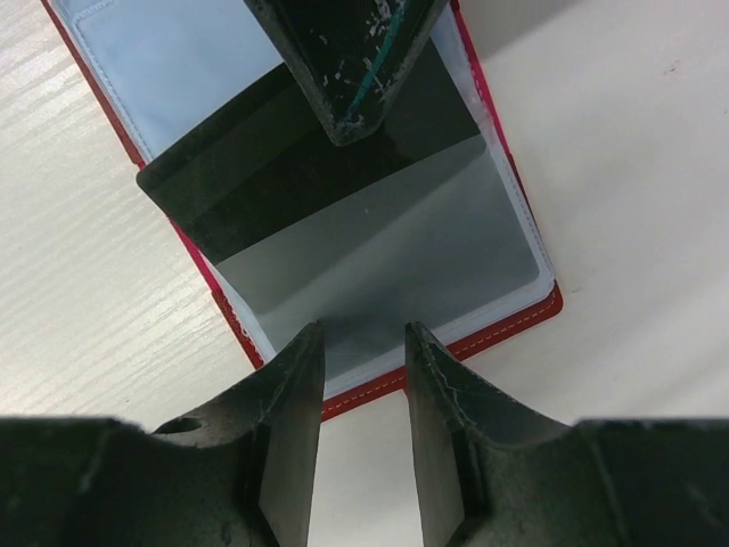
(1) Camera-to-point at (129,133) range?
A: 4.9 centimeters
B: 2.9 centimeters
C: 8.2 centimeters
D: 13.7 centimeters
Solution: D
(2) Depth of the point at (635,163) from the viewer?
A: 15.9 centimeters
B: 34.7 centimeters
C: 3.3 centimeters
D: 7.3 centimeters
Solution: A
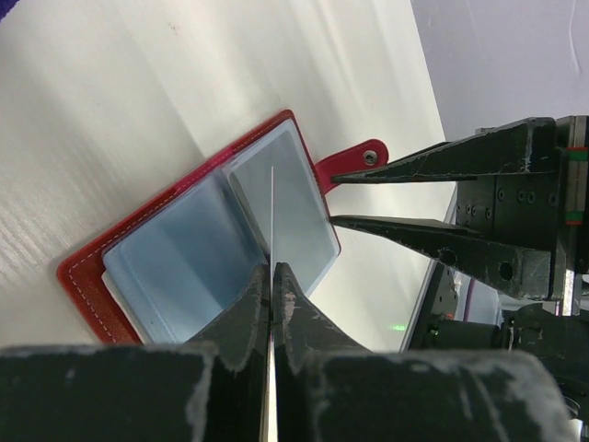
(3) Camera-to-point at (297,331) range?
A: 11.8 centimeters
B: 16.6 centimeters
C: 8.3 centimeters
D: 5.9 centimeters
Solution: C
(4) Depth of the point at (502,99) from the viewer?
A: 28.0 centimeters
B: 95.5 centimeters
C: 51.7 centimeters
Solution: C
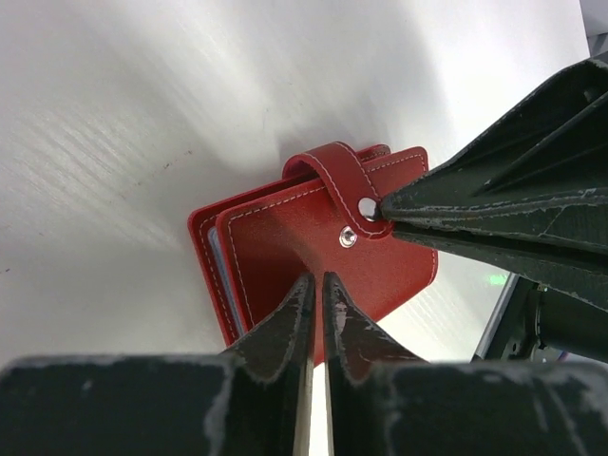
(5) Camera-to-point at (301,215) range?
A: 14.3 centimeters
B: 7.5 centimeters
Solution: A
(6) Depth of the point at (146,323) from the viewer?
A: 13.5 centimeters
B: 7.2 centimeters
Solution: A
